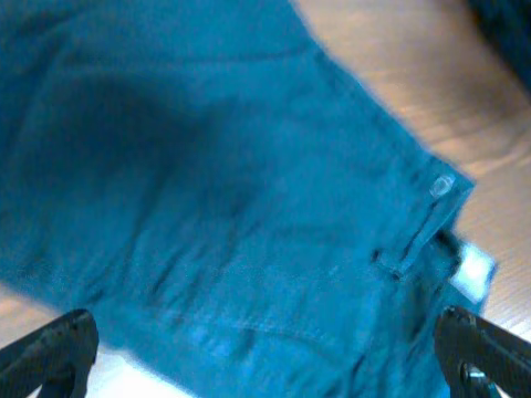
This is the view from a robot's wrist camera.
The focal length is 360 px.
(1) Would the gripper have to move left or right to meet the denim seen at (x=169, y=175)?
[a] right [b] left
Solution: [b]
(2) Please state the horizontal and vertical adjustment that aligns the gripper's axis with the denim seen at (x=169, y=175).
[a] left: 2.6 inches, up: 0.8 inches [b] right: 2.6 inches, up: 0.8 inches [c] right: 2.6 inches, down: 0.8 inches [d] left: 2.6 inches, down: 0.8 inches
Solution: [d]
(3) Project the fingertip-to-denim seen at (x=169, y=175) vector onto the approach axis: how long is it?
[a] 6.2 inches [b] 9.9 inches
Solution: [a]
